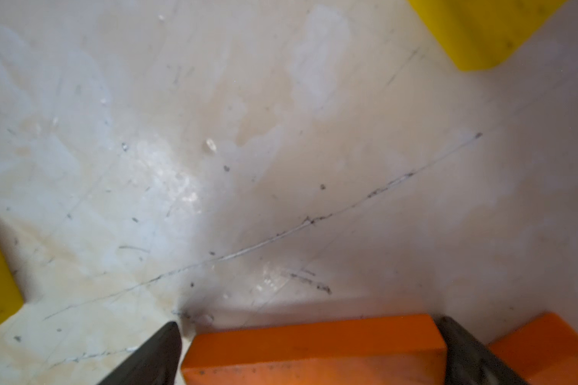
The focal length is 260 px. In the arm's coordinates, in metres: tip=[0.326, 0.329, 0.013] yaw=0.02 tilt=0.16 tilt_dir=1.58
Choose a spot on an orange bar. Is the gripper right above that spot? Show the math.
Orange bar: at (313, 369)
Going straight down, the gripper lands at: (301, 341)
Error right in the picture ≈ 0.004 m
Error up in the picture ≈ 0.001 m
Picture right, in the arm's axes = (cos(yaw), sin(yaw)) = (cos(0.02), sin(0.02)) = (1.000, 0.020)
Picture up, in the arm's axes = (-sin(yaw), cos(yaw)) = (-0.020, 1.000)
Move = error right × picture right + error up × picture up = 0.004 × (1.000, 0.020) + 0.001 × (-0.020, 1.000) = (0.004, 0.001) m
Goal = tip + move = (0.326, 0.329) + (0.004, 0.001) = (0.330, 0.330) m
Length of the move = √(0.004² + 0.001²) = 0.004 m
Lined up (within 0.02 m)? 0.004 < 0.02, so yes
